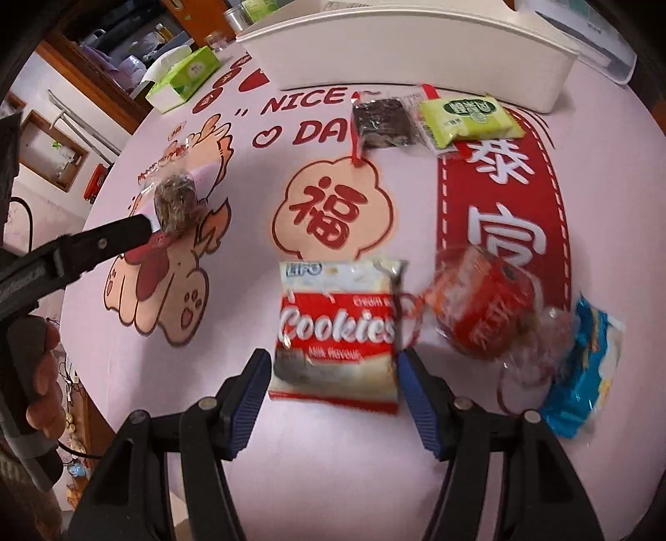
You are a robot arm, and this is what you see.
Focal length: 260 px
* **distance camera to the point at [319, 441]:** 124 mm.
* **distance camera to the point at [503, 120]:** 125 mm.
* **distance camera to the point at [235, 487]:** 126 mm.
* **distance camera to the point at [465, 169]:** 141 mm.
